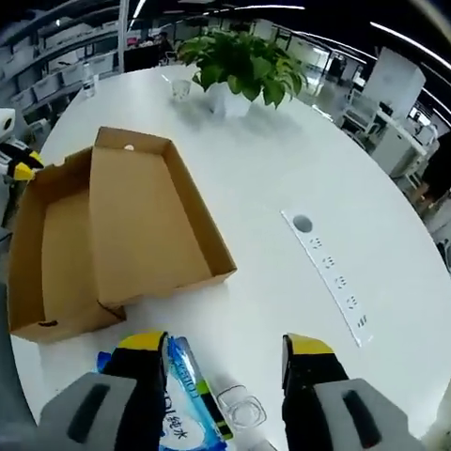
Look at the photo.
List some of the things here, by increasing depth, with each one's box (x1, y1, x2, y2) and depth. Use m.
1. brown cardboard box: [8, 127, 236, 342], 0.230 m
2. white power strip: [281, 210, 372, 347], 0.317 m
3. clear glass cup: [171, 80, 191, 101], 0.535 m
4. white office chair: [337, 89, 379, 133], 1.883 m

